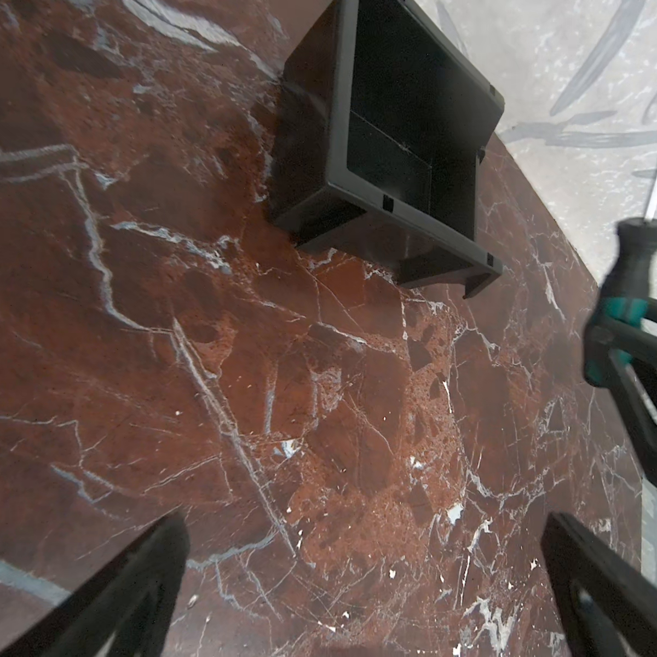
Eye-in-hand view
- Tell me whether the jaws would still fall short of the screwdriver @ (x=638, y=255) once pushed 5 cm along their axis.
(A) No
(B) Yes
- B
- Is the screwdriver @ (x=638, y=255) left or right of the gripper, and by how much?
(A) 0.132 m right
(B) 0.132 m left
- A
